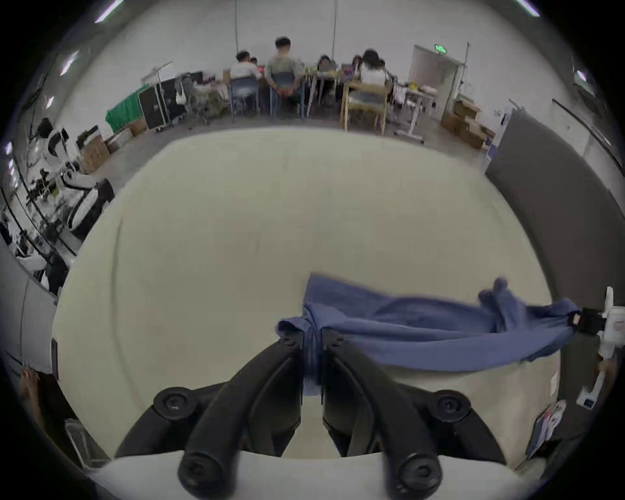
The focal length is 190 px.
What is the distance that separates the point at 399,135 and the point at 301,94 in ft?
5.07

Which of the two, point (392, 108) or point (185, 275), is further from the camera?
point (392, 108)

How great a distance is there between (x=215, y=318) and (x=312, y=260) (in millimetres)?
212

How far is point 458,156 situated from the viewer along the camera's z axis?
222.9 centimetres

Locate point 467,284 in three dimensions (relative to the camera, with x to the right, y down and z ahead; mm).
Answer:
(359, 79, 327)

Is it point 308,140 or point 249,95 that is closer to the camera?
point 308,140

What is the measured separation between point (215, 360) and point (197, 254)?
23.0 centimetres

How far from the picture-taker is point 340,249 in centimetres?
37.7

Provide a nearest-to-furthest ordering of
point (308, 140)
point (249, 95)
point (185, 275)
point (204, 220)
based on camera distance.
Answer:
point (185, 275) → point (204, 220) → point (308, 140) → point (249, 95)

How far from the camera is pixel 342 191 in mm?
491

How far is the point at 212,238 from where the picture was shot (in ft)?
1.27

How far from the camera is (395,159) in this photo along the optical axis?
0.64 meters

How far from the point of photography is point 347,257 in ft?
1.19

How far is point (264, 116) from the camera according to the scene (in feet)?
8.55

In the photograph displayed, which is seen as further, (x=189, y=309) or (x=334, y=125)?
(x=334, y=125)

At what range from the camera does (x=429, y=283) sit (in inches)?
13.06

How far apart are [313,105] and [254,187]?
3.59 metres

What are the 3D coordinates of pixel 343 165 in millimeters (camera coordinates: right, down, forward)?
(103, -286, 575)

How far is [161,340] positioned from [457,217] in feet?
2.67

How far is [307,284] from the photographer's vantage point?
330mm

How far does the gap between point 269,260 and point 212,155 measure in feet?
2.04

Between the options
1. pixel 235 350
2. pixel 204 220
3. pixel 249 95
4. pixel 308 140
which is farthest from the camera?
pixel 249 95

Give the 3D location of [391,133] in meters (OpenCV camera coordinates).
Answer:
(1.173, -1.745, 2.244)
